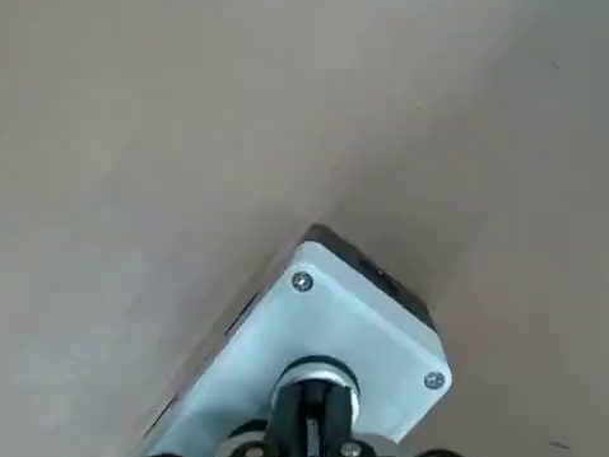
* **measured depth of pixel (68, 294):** 0.247 metres
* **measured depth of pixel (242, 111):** 0.220 metres
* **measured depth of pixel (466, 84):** 0.207 metres
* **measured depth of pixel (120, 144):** 0.228 metres
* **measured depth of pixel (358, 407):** 0.163 metres
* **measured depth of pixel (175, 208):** 0.232 metres
